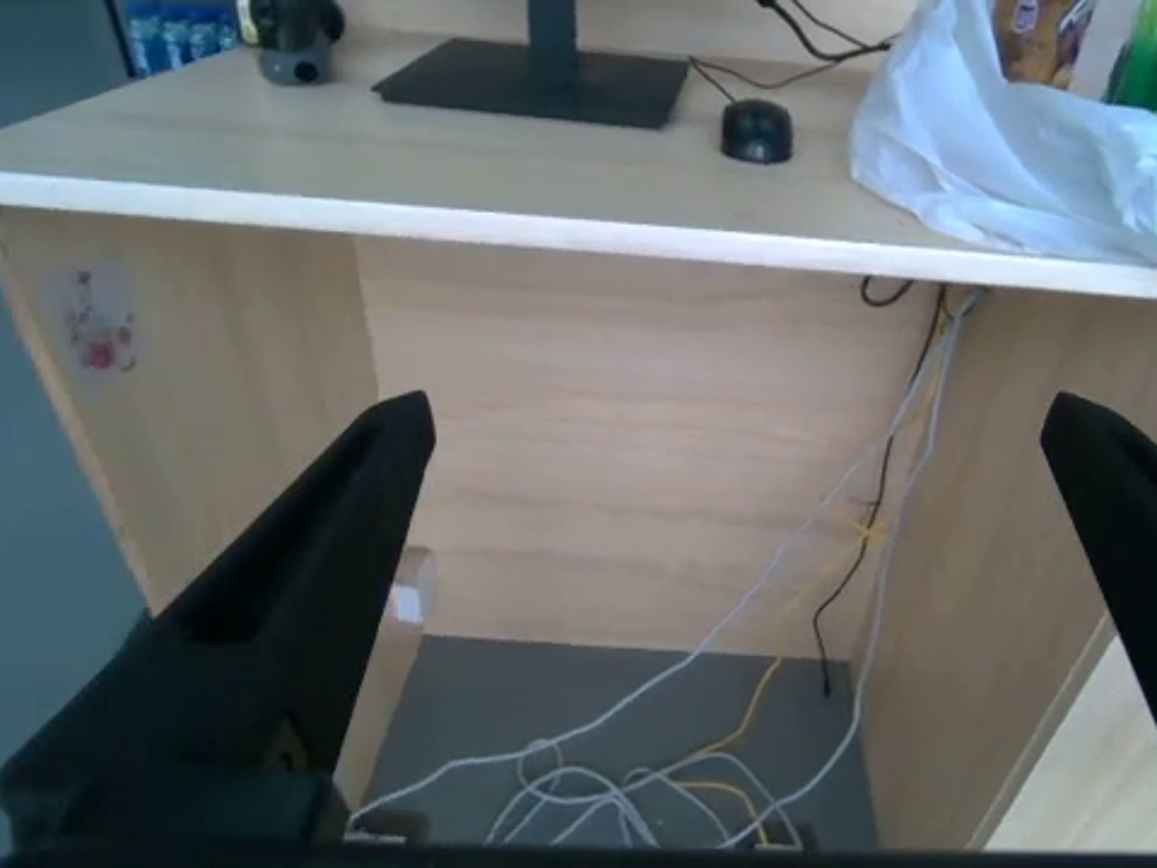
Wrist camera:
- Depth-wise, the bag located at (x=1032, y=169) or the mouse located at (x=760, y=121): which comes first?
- The bag.
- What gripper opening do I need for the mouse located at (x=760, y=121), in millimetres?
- 49 mm.
